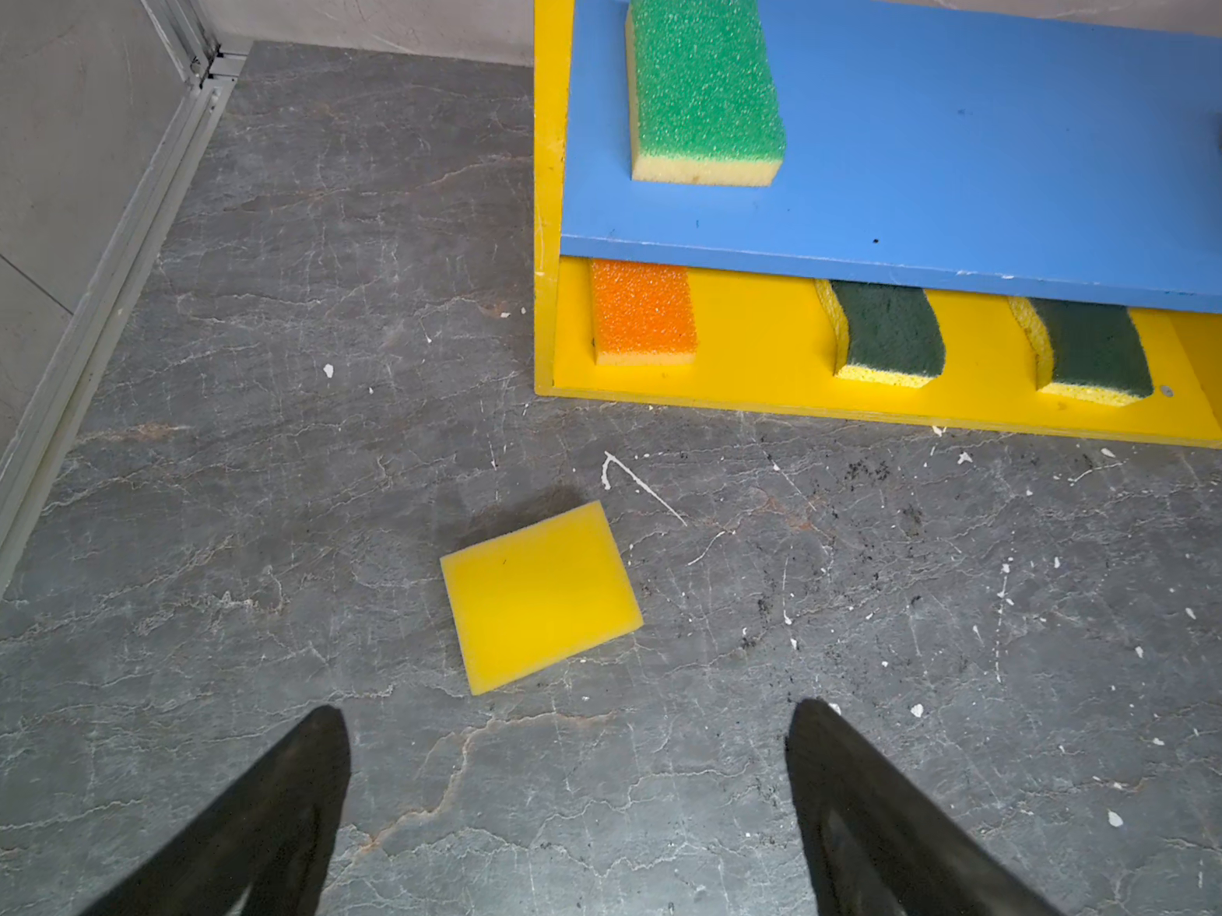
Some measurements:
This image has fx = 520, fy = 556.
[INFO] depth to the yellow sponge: 28.9 centimeters
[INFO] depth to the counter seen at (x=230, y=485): 33.2 centimeters
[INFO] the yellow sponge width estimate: 9.7 centimeters
